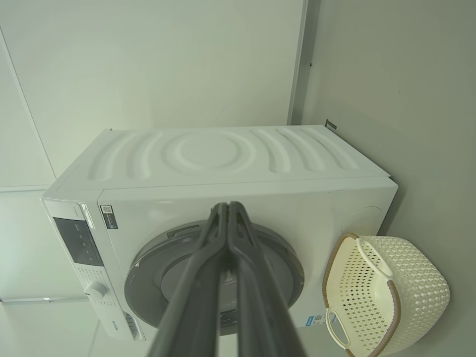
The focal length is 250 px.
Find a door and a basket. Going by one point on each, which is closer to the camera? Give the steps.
Door: pixel (152, 263), depth ≈ 57.8 cm
Basket: pixel (415, 277), depth ≈ 46.7 cm
Compare the depths: 46.7 < 57.8
Answer: basket
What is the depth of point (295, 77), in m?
1.046
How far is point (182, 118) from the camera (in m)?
1.098
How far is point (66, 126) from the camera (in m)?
1.058
